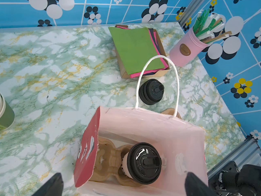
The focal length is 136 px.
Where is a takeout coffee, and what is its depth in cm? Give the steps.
Position in the image: (141, 163)
Edges: (127, 153), (159, 173)
Size in the image = sqrt((159 - 127)^2 + (173 - 153)^2) = 38 px
Real size ≈ 8.6 cm
Depth = focal length * real size / size in the image = 136 * 8.6 / 38 = 30.8 cm
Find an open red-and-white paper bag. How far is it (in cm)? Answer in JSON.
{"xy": [152, 123], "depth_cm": 29.3}
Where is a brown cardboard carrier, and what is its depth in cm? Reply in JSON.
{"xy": [110, 159], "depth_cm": 39.5}
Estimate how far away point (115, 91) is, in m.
0.525
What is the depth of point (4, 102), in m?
0.303
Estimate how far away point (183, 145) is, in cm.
29.9
